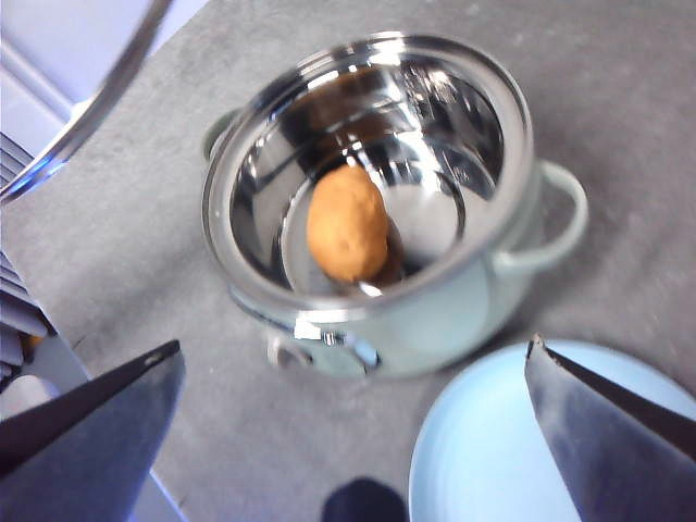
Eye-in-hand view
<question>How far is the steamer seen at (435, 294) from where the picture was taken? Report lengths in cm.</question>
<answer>28.4 centimetres</answer>
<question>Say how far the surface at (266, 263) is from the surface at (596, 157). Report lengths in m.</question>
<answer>0.301 metres</answer>
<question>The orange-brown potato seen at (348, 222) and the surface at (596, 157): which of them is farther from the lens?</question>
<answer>The surface at (596, 157)</answer>
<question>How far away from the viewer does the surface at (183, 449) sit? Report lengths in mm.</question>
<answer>430 millimetres</answer>
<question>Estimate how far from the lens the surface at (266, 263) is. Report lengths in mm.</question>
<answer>390 millimetres</answer>
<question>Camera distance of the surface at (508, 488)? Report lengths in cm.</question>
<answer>33.4 centimetres</answer>
